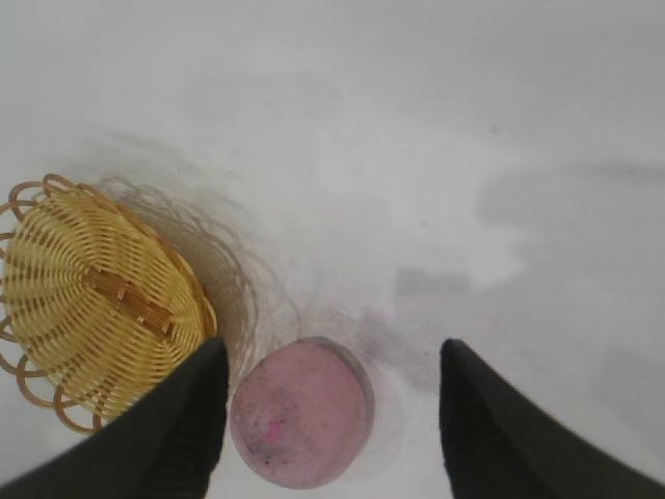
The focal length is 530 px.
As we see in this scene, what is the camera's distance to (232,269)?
0.29 m

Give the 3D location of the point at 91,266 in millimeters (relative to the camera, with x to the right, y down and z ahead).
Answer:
(-144, 17, 318)

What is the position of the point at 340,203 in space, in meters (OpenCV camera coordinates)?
(0.002, -0.018, 0.264)

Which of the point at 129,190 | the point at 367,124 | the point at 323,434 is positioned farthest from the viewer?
the point at 129,190

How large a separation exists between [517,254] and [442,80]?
0.09m

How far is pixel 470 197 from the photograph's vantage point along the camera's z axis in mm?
238

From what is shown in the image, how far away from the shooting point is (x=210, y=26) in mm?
303

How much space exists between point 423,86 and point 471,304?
0.10 m

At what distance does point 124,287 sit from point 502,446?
0.27m

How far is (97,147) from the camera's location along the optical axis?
332mm

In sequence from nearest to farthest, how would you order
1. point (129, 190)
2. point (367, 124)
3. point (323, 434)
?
point (323, 434)
point (367, 124)
point (129, 190)

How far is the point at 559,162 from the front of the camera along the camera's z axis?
22.4cm

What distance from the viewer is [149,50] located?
320mm

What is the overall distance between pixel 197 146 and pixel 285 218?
0.07m

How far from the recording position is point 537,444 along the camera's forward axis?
8.0 centimetres

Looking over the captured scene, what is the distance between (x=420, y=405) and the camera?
24.3 centimetres

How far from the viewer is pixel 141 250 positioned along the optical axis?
0.30 metres

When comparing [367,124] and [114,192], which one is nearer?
[367,124]

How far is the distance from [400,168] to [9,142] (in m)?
0.28

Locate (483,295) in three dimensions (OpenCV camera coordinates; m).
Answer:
(0.064, 0.025, 0.233)

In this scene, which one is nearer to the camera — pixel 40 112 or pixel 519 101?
pixel 519 101

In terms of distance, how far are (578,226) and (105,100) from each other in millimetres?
278

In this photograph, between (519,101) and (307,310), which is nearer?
(519,101)
